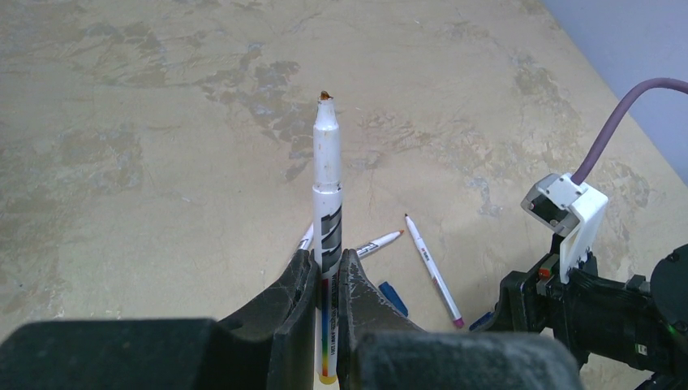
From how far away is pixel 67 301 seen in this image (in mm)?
302

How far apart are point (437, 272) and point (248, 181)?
0.750 ft

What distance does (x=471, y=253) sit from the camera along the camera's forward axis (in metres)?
0.408

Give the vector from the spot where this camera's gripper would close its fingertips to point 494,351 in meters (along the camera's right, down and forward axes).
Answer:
(0.021, -0.010, -0.117)

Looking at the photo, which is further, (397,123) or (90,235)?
(397,123)

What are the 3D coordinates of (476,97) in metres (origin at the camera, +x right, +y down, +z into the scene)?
(0.187, -0.149, 0.510)

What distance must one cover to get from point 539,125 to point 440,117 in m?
0.163

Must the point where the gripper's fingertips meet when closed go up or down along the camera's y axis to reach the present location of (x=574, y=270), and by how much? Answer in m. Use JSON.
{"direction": "down", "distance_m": 0.031}

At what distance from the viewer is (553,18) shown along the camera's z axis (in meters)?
0.632

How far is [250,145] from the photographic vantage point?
399 millimetres

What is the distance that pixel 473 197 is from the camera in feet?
1.439

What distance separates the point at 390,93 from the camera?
1.559 feet

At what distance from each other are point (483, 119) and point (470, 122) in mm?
24

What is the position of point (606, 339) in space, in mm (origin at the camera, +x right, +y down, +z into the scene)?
(181, 99, 243)

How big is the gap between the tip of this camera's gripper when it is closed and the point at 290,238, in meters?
0.226

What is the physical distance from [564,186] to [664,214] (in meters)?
0.390

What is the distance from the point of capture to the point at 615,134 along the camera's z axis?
545 mm

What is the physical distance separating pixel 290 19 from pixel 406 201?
305 millimetres

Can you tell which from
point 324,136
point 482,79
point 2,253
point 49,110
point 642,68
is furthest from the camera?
point 642,68

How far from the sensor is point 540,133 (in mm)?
510

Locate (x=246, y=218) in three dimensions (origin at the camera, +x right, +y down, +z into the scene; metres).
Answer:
(-0.107, 0.021, 0.365)

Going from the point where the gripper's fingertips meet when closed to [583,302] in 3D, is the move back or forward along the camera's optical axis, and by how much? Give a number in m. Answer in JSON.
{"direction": "forward", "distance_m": 0.108}

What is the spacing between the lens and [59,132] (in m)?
0.356

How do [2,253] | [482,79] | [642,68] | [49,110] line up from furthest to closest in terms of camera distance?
[642,68] → [482,79] → [49,110] → [2,253]

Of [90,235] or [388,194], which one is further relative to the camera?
[388,194]

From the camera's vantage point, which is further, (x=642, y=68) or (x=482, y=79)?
(x=642, y=68)

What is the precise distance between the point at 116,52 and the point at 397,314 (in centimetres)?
47.9
